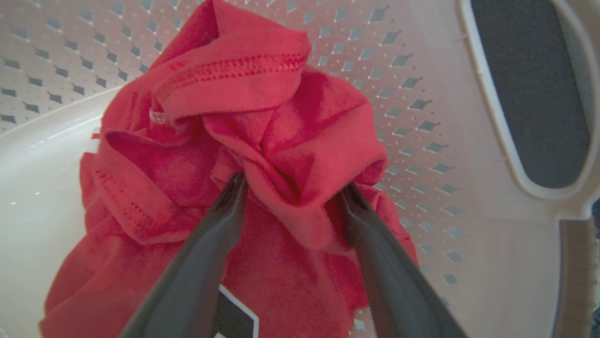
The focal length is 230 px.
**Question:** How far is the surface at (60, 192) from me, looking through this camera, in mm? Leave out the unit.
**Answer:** 135

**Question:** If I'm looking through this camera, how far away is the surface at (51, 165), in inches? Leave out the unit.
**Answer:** 5.3

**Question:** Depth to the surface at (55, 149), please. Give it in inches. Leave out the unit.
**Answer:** 5.3

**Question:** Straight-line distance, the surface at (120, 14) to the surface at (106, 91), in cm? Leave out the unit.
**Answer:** 5.6

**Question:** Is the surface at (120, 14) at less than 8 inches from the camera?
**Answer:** yes

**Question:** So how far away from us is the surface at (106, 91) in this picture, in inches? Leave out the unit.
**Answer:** 5.6

